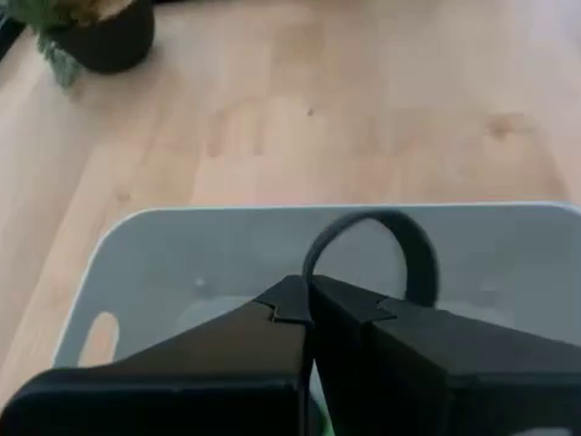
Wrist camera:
Q1. Please tell me the depth of the surface at <357, 184> as seen from the camera. Roughly is fine. Answer in a sentence.
A1. The picture puts the surface at <357, 184> at a depth of 26 centimeters.

Q2. Please determine how far apart the surface at <180, 288> and the surface at <576, 281> are. Roughly is fine. Answer in a sentence.
A2. The segment joining the surface at <180, 288> and the surface at <576, 281> has a length of 17 centimeters.

Q3. Is the surface at <116, 287> more distant from the camera than 33 centimeters?
A3. no

Q4. For the surface at <220, 17> and the surface at <300, 216>, how much farther from the camera is the first? Roughly is fine. Answer in a sentence.
A4. The additional distance from the camera to the surface at <220, 17>, beyond the surface at <300, 216>, is 24 centimeters.

